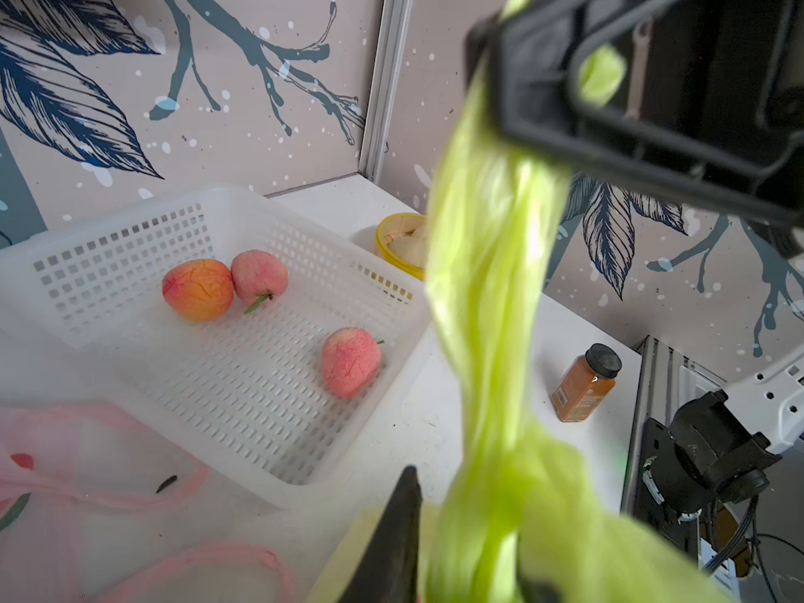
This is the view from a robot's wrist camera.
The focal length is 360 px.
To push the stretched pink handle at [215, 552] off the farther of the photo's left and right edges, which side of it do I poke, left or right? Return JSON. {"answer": "left"}
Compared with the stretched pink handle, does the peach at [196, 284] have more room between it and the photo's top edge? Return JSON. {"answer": "no"}
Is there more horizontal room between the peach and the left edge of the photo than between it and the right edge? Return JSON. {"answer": "no"}
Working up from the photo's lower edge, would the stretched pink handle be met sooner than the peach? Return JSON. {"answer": "yes"}
